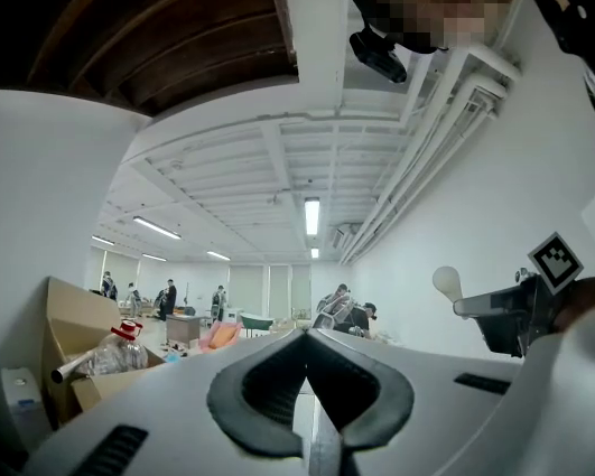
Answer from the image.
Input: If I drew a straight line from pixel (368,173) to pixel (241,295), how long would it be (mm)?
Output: They're about 4631 mm apart.
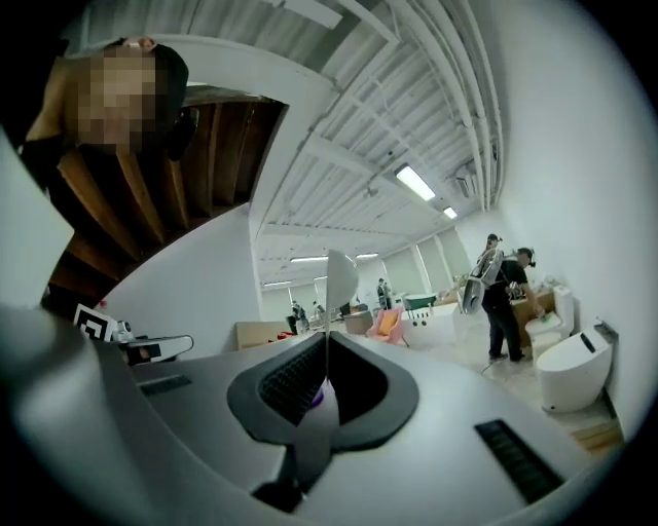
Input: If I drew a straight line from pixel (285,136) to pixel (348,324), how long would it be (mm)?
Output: They're about 4951 mm apart.
